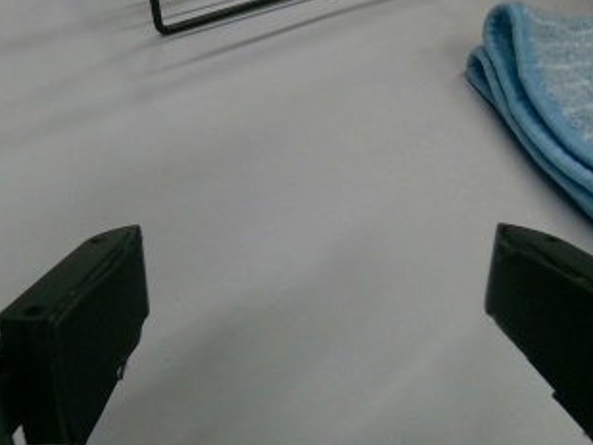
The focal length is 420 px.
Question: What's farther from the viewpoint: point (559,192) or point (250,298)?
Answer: point (559,192)

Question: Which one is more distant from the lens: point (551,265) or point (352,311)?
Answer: point (352,311)

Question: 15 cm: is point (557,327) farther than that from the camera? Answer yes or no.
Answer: No.

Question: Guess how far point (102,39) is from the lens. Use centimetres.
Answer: 20.6

